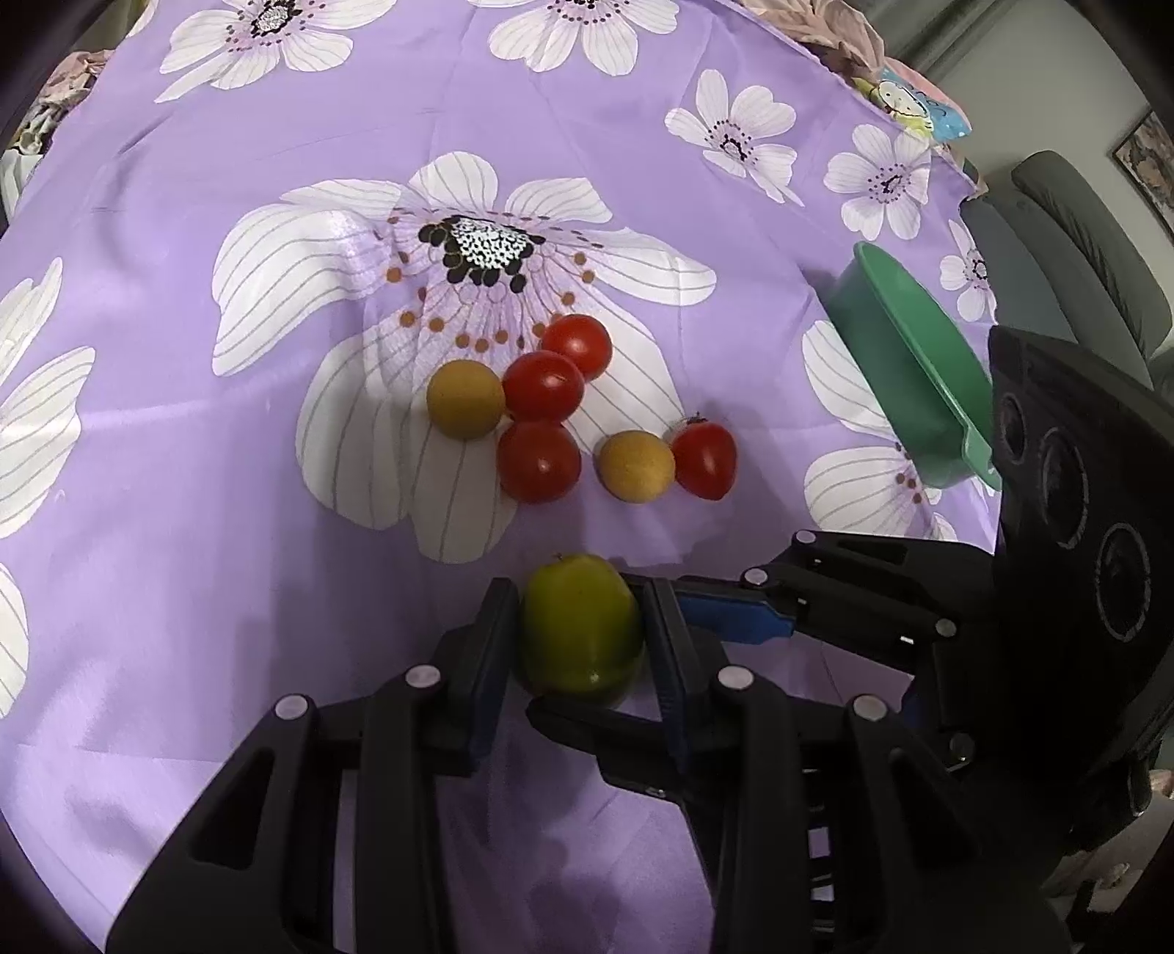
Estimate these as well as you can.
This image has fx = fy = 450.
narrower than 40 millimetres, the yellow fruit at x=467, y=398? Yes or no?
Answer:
Yes
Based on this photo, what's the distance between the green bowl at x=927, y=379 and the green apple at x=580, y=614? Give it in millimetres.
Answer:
Just about 232 millimetres.
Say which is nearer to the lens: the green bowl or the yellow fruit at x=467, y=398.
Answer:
The yellow fruit, I think.
